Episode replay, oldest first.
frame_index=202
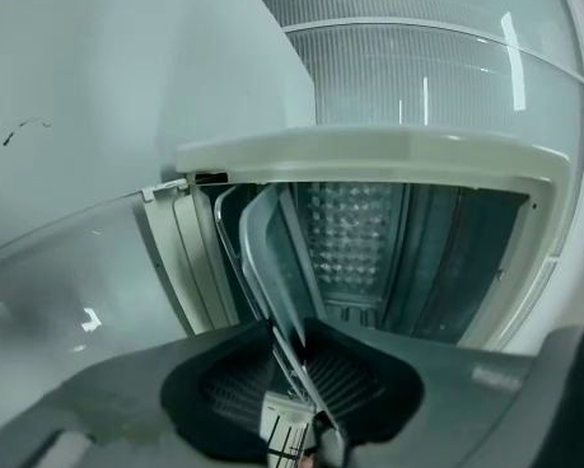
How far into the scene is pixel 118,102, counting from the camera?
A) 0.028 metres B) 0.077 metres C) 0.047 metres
B
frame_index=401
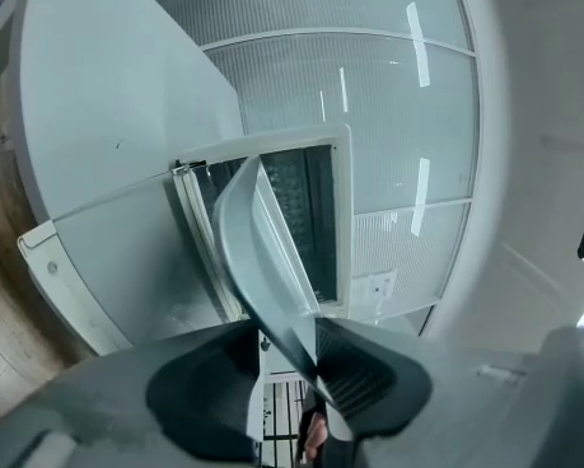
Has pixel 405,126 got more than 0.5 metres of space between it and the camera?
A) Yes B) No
A
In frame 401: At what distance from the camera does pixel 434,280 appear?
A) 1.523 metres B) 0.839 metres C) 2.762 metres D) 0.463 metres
A
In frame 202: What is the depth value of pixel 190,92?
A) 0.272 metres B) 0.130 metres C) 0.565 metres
B
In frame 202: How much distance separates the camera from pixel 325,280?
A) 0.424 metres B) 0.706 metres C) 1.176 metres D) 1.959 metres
A
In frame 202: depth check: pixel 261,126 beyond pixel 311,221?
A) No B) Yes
A
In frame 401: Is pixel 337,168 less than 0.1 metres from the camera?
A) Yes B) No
B
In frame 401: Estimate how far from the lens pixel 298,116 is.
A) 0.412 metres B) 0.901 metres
B
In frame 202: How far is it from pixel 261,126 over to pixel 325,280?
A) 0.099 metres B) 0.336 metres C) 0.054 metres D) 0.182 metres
B
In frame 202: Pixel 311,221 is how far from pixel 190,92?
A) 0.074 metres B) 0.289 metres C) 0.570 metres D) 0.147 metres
B
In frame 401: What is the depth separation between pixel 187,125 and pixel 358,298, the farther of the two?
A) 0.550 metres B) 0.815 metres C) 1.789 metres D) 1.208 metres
D
